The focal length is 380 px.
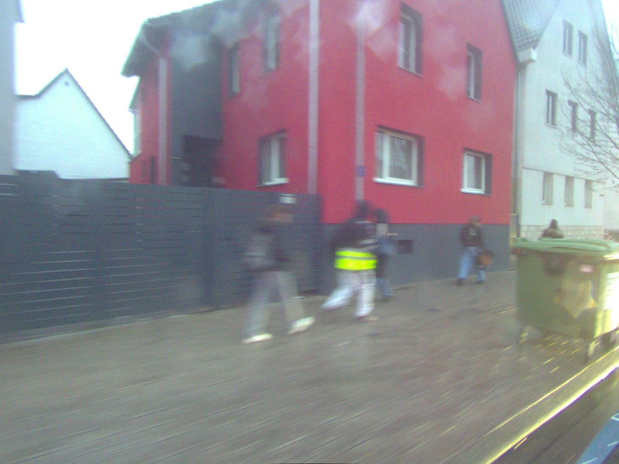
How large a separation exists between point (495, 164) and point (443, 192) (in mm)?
3280

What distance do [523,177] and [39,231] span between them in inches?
536

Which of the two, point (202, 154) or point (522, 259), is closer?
point (522, 259)

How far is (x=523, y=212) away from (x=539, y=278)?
31.4 ft

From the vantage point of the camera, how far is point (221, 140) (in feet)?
39.0

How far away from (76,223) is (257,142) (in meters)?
5.67

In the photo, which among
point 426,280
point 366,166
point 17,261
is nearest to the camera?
point 17,261

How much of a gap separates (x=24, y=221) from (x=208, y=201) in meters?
2.27

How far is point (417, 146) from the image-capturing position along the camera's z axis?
9.41 meters

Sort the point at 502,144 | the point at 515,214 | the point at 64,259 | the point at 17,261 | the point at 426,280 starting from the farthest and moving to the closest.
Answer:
the point at 515,214, the point at 502,144, the point at 426,280, the point at 64,259, the point at 17,261

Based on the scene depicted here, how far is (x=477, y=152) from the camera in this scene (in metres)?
11.3

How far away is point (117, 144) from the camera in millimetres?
23327

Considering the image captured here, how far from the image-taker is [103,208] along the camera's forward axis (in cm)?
506

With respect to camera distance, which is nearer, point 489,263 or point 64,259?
point 64,259

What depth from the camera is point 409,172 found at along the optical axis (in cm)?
956

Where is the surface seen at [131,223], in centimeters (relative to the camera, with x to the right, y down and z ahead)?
(-243, -12, 530)

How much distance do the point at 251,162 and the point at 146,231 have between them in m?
5.17

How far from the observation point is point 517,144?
43.2 ft

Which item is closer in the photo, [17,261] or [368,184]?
[17,261]

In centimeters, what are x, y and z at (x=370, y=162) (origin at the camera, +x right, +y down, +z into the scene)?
(129, -139, 801)

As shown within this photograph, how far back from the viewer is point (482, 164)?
38.7ft

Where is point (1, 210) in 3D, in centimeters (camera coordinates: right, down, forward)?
(-350, -24, 443)

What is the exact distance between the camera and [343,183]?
7609 mm
